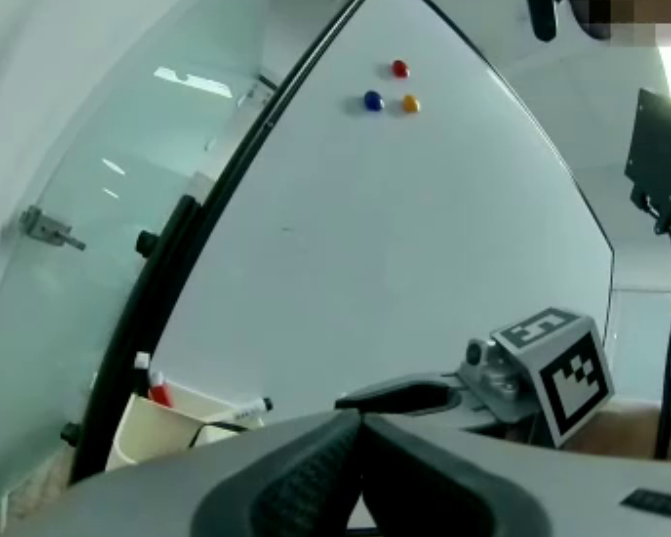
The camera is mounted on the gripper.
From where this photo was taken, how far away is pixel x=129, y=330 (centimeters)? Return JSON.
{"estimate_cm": 23.1}

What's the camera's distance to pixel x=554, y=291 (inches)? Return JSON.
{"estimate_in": 22.6}

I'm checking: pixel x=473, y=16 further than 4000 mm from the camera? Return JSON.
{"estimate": false}

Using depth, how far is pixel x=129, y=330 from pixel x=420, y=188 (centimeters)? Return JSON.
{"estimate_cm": 37.9}

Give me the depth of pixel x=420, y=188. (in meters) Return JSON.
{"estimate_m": 0.392}

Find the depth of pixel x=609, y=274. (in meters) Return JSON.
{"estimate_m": 0.799}

